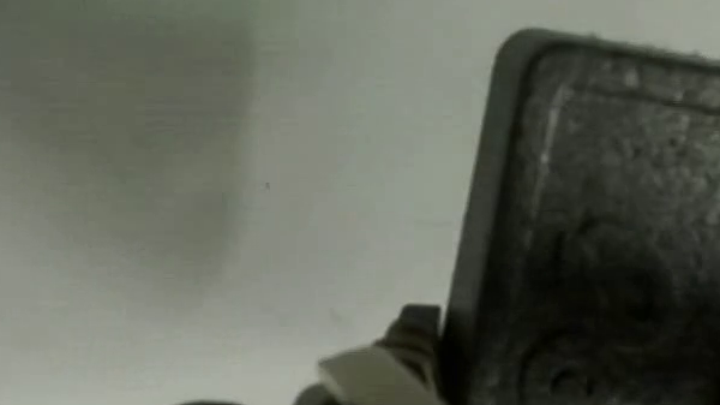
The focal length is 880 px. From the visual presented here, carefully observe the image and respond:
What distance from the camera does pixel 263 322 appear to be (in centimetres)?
27.3

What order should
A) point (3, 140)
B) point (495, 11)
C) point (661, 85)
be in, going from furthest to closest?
1. point (3, 140)
2. point (495, 11)
3. point (661, 85)

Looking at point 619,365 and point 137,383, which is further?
point 137,383

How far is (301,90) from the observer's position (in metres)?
0.262

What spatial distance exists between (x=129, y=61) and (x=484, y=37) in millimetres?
108

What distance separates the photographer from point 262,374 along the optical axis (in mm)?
276

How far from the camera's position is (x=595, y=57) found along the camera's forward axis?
130 millimetres

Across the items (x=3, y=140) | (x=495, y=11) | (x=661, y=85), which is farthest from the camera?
(x=3, y=140)

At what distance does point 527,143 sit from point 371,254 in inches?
5.27

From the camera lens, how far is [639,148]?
0.429ft

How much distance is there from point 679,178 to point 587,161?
14mm

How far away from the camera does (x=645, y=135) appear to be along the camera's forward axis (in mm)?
130

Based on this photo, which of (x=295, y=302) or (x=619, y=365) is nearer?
(x=619, y=365)

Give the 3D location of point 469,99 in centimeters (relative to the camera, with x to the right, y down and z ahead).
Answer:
(3.1, -2.9, 25.0)

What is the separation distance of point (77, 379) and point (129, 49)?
0.107 meters

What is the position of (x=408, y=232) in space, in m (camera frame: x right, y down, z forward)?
(0.014, 0.009, 0.259)

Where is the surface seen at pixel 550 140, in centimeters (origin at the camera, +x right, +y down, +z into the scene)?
(2.9, -0.9, 13.2)

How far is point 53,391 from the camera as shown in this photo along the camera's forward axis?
0.294 meters

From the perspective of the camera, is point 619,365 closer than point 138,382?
Yes

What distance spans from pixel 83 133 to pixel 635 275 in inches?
7.70

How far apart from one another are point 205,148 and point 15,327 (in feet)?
0.296

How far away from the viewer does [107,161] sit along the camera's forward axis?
0.279 metres

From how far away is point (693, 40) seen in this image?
0.769 feet
